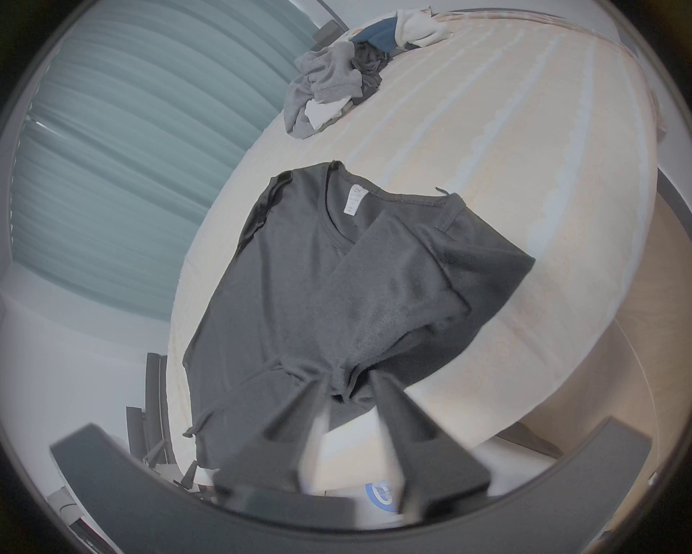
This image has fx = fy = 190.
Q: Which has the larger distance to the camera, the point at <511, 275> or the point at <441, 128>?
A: the point at <441, 128>
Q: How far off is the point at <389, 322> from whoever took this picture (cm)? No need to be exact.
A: around 10 centimetres
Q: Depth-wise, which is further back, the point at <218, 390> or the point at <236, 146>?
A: the point at <236, 146>
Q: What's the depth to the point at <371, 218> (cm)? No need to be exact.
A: around 17 centimetres
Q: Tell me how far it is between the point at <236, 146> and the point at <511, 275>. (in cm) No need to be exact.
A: around 167 centimetres
